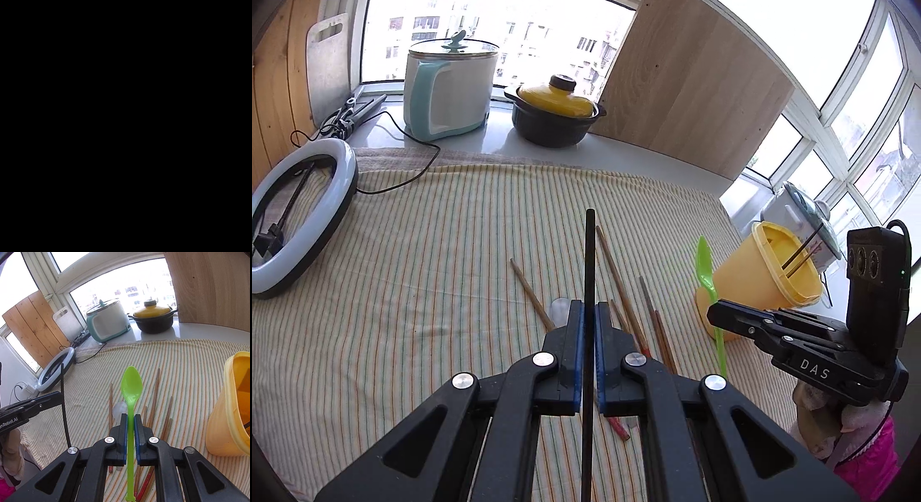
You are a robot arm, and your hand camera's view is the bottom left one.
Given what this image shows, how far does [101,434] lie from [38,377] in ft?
1.746

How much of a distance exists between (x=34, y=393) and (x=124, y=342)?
0.474 meters

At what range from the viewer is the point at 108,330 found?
46.6 cm

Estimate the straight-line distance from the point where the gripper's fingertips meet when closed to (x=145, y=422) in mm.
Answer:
109

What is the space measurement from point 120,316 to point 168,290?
26.8 centimetres

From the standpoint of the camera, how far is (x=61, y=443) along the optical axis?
9.59 inches

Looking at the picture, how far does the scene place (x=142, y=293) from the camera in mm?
485

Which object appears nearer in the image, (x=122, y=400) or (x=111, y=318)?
(x=122, y=400)

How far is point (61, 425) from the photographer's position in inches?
11.17

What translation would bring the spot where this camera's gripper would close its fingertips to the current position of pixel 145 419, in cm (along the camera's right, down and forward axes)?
(3.6, 3.9, 9.6)

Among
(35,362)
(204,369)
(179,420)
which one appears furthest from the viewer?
(35,362)

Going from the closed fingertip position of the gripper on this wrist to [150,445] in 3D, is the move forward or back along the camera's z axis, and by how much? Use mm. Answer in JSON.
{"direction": "back", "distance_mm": 56}

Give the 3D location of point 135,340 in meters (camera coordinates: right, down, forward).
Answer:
(0.039, -0.142, 0.438)

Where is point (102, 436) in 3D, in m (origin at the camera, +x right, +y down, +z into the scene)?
(-0.049, 0.128, 0.227)

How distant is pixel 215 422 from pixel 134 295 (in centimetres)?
62.9

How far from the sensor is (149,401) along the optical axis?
24.8 centimetres

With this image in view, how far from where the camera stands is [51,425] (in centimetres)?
29.4

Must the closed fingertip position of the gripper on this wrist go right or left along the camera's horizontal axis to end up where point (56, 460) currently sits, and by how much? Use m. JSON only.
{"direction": "left", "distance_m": 0.047}

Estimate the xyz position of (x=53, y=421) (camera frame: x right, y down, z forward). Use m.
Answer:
(-0.224, 0.135, 0.301)

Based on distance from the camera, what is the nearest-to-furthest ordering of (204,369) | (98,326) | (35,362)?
(204,369)
(98,326)
(35,362)

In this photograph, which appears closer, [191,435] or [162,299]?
[191,435]

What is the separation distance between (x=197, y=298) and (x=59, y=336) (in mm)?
717

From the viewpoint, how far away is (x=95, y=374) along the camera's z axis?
0.371 m

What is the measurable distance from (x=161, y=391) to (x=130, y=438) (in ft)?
0.554

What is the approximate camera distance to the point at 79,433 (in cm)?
25.0

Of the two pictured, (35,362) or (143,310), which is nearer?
(143,310)

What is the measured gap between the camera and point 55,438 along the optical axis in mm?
259
